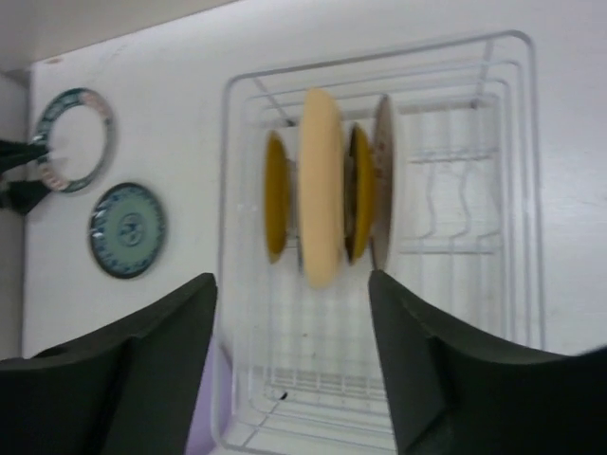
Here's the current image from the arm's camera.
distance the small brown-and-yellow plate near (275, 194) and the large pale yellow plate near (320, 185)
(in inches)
The actual distance between the small brown-and-yellow plate near (275, 194) and the large pale yellow plate near (320, 185) is close to 3.6 inches.
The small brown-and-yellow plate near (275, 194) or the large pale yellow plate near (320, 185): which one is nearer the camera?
In this photo, of the small brown-and-yellow plate near (275, 194) and the large pale yellow plate near (320, 185), the one closer to the camera is the large pale yellow plate.
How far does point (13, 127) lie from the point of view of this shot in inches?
Point (13, 127) sits 29.6 inches from the camera.
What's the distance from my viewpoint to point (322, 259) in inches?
Point (322, 259) has a depth from the camera of 12.1 inches.
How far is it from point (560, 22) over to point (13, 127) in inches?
The segment joining point (560, 22) and point (13, 127) has a length of 37.0 inches.
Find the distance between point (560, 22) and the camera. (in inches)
The camera is separated from point (560, 22) by 16.3 inches.
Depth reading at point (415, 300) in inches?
As far as I can tell, point (415, 300) is 4.2 inches from the camera.
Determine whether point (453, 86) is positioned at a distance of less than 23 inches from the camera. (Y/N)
Y
